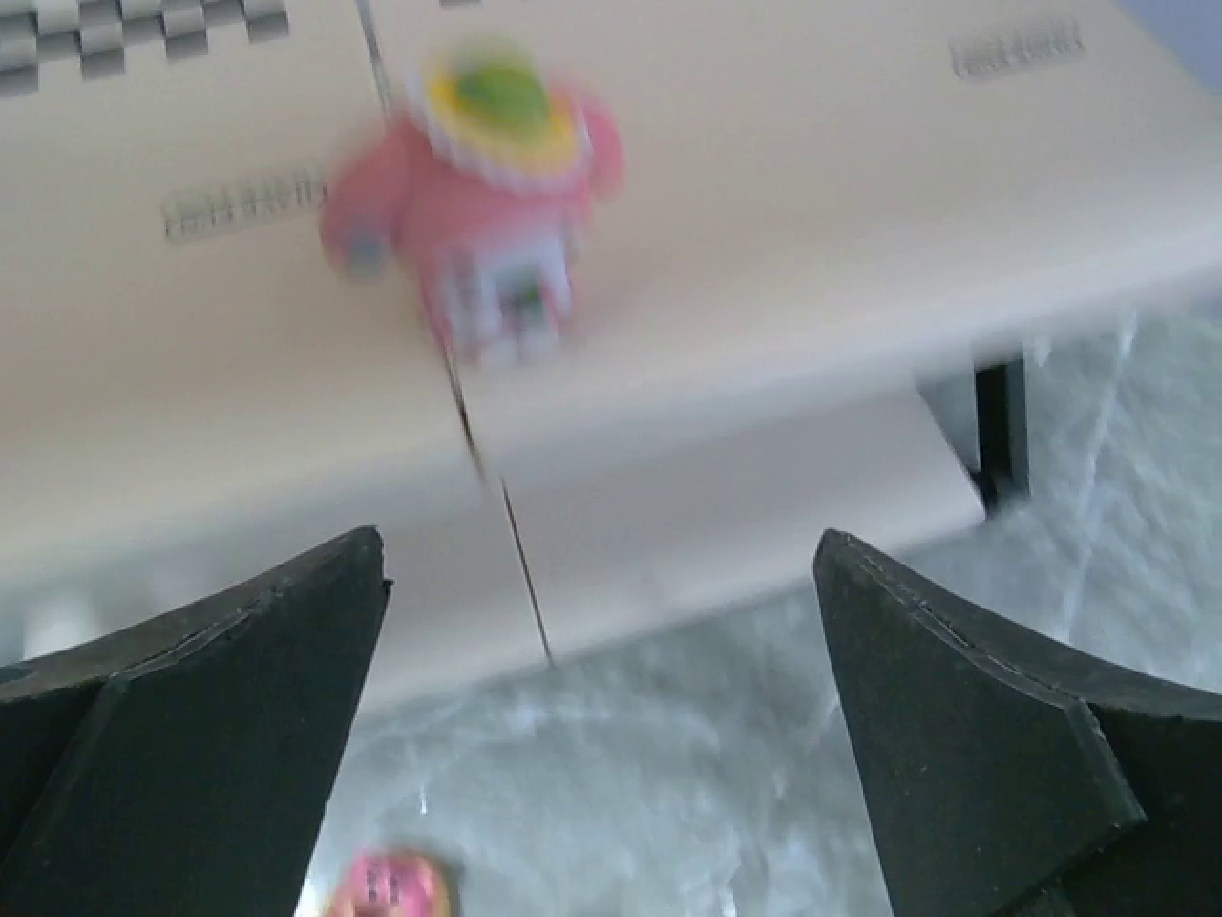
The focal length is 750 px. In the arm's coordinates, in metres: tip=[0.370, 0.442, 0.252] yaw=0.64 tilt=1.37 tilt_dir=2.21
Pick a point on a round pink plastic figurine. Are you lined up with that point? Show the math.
Round pink plastic figurine: at (482, 180)
Spot straight below the gripper: (617, 726)
Error right in the image ~ -0.019 m
Error up in the image ~ 0.044 m
Image right, in the arm's axes = (cos(yaw), sin(yaw)) = (cos(0.64), sin(0.64)) = (0.802, 0.597)
Image up, in the arm's axes = (-sin(yaw), cos(yaw)) = (-0.597, 0.802)
Move = error right * image right + error up * image up = -0.019 * (0.802, 0.597) + 0.044 * (-0.597, 0.802) = (-0.042, 0.024) m
Target = tip + move = (0.370, 0.442) + (-0.042, 0.024) = (0.328, 0.466) m
Distance to move = sqrt((-0.042)**2 + 0.024**2) = 0.048 m
Lined up (within 0.02 m)? 0.048 >= 0.02, so no
